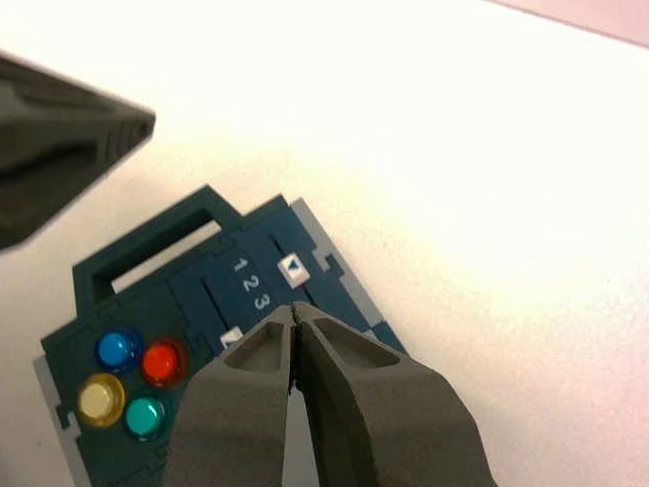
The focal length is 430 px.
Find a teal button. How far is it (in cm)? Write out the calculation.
Position in the image: (143, 418)
Endpoints: (144, 398), (144, 436)
Apparent span = 436 - 398 = 38 px
True span ~ 2.3 cm
Depth = focal length * true span / apparent span = 430 * 2.3 / 38 = 26.0 cm
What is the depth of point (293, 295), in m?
0.28
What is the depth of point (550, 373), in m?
0.32
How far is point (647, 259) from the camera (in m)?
0.34
